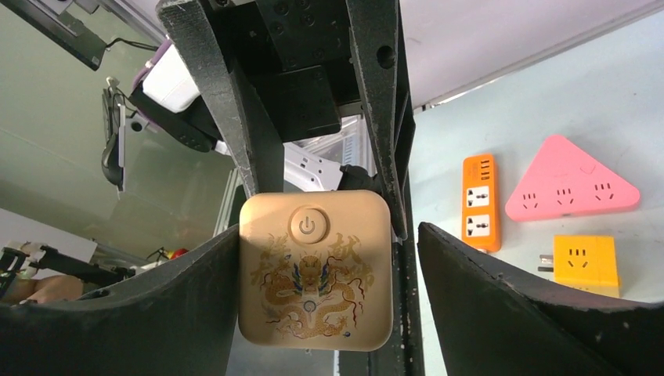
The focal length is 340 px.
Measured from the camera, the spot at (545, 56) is 63.4 centimetres away.
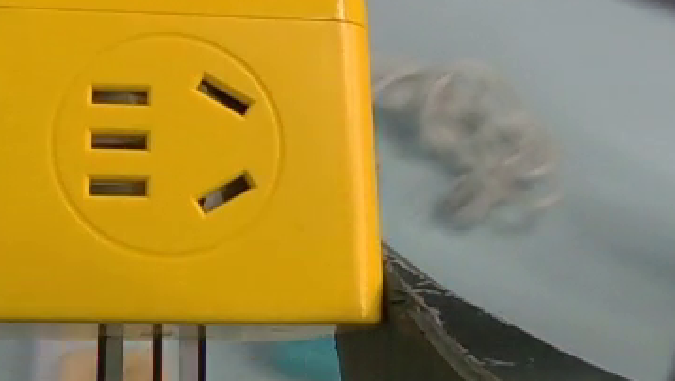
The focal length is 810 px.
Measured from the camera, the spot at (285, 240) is 10.9 centimetres away.
